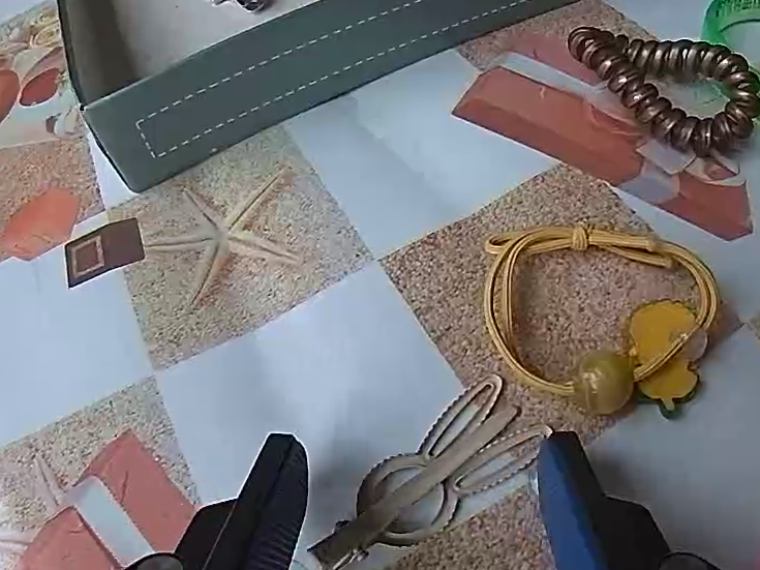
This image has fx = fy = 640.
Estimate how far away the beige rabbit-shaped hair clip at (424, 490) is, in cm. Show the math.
True size ≈ 1.8 cm
Endpoints: (397, 455), (451, 525)
Size in the image = √((451 − 397)² + (525 − 455)²) = 88 px
Distance = focal length × true size / size in the image = 640 × 1.8 / 88 = 13.1 cm
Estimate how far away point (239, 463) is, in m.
0.131
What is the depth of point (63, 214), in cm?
18.0
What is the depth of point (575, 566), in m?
0.088
